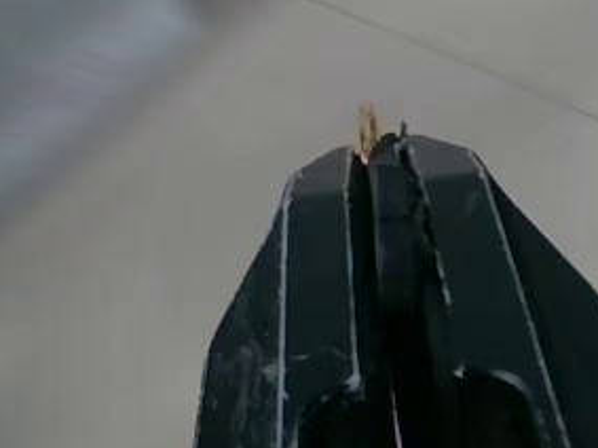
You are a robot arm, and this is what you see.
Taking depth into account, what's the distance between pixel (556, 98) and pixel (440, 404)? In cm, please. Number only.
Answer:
20.6
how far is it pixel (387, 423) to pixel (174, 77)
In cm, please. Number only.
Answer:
27.8
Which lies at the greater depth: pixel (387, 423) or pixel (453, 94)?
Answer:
pixel (453, 94)
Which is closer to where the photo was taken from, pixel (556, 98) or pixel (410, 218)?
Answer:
pixel (410, 218)
